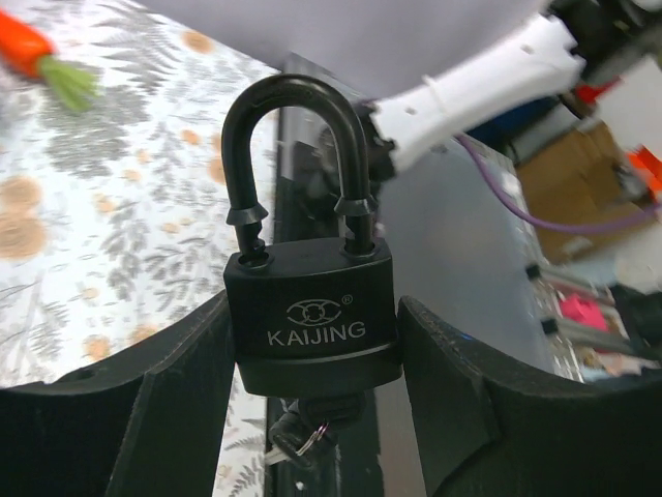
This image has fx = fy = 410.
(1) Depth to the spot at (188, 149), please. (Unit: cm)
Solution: About 47.0 centimetres
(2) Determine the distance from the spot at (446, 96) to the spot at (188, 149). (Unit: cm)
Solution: About 28.8 centimetres
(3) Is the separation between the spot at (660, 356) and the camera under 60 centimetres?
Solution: No
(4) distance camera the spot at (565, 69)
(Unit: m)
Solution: About 0.375 metres
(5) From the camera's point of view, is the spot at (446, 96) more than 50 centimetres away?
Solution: No
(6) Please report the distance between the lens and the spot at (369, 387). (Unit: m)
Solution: About 0.137 metres
